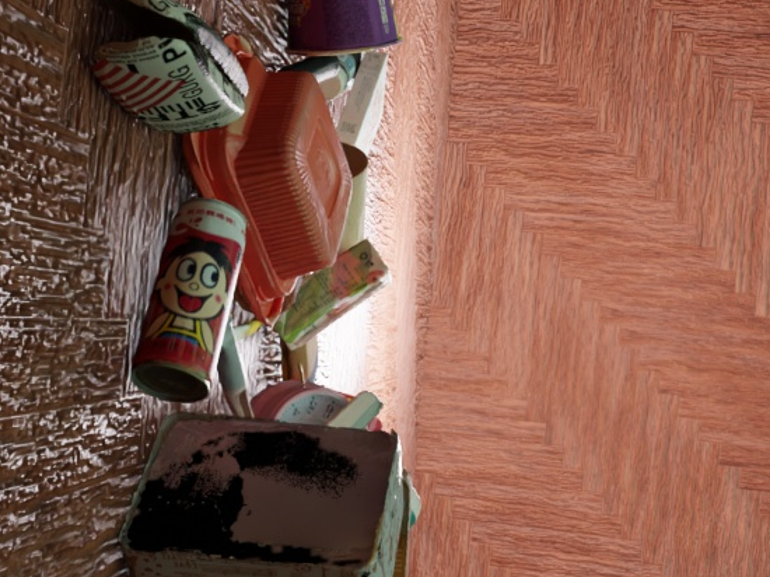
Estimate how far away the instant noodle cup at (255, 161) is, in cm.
97.3
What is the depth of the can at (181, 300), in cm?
86.1
